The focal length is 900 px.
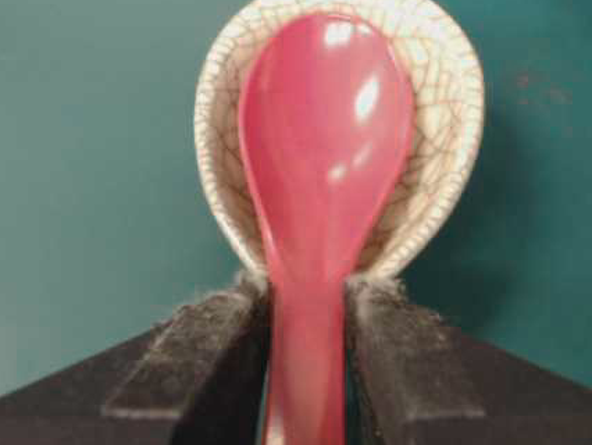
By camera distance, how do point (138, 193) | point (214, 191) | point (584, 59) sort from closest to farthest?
point (214, 191), point (138, 193), point (584, 59)

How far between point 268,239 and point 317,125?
1.26 inches

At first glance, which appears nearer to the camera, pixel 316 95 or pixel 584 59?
pixel 316 95

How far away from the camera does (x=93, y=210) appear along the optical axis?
0.22 m

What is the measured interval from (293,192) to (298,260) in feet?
0.06

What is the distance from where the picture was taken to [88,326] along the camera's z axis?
0.659 feet

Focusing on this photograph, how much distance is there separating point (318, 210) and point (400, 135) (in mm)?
26

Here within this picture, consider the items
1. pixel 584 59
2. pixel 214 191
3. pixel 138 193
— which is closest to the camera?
pixel 214 191

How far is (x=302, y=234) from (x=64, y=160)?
0.07 m

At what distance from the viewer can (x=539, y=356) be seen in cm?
19.5

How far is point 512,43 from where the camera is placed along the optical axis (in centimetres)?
25.0

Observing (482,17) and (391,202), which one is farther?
(482,17)

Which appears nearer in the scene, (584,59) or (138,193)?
(138,193)

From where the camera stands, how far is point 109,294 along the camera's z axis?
205 mm

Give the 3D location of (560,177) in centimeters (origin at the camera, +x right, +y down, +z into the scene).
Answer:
(6.6, -1.1, 22.4)

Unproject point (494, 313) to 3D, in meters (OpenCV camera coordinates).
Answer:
(0.045, 0.020, 0.202)

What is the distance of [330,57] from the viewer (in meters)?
0.21

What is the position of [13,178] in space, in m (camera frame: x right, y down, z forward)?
(-0.069, -0.011, 0.225)

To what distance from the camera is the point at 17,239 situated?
0.21 metres

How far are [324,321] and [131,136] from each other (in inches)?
3.33

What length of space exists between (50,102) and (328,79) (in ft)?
0.25

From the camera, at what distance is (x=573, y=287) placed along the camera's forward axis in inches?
8.09

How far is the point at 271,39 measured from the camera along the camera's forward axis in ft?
0.69
